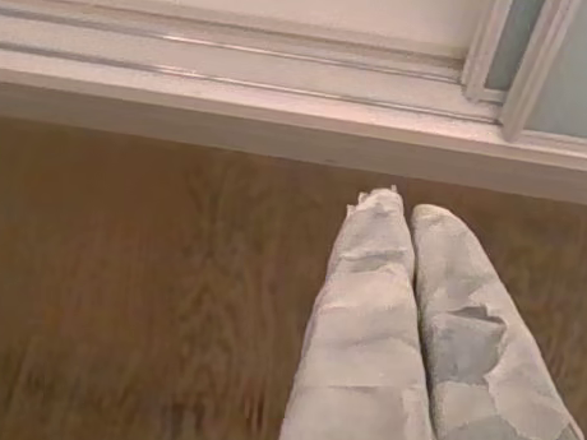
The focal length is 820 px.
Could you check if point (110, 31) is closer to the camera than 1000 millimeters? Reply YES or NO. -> YES.
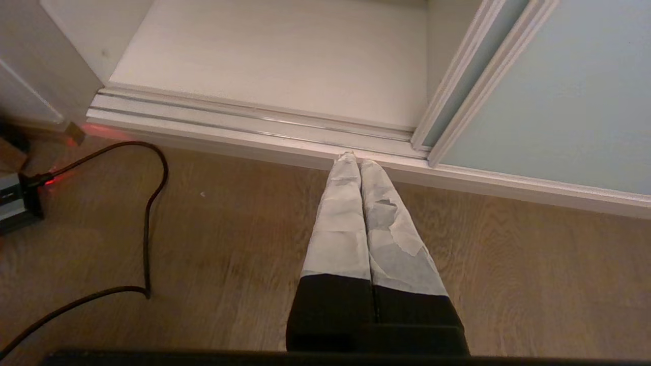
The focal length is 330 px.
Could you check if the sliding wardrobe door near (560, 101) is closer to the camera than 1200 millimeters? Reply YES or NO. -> YES.
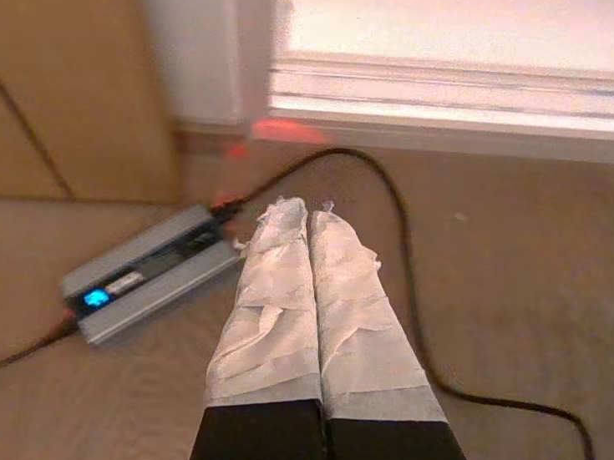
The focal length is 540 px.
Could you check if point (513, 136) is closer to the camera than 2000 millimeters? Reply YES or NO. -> YES.
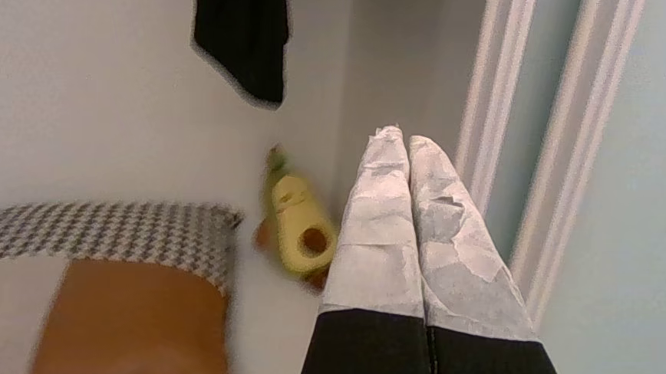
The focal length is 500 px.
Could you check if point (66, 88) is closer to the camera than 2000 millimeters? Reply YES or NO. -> YES.
